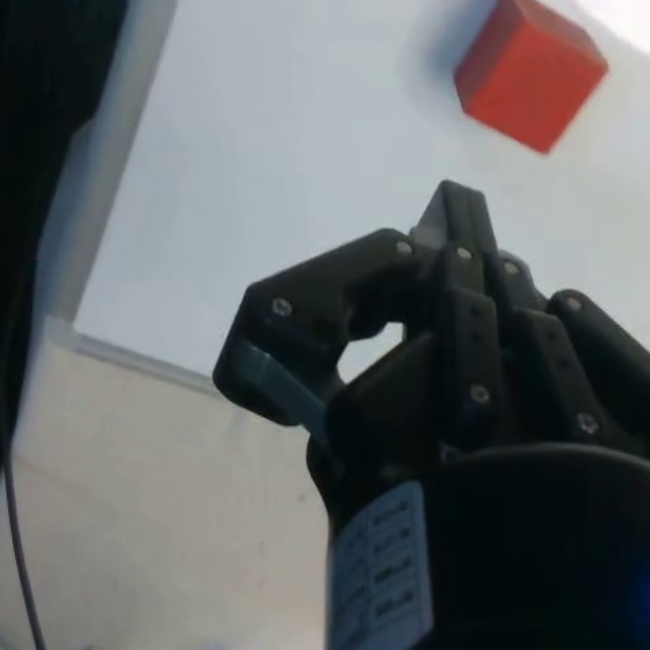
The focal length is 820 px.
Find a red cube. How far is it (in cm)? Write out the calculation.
Pixel: (534, 67)
Opposite edges: (475, 41), (581, 105)
Apparent span = √((581 − 475)² + (105 − 41)²) = 124 px
Actual span ≈ 6.2 cm
Depth = focal length × actual span / apparent span = 820 × 6.2 / 124 = 41.0 cm
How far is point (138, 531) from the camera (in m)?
0.704
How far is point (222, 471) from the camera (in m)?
0.653
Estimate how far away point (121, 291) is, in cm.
52.6
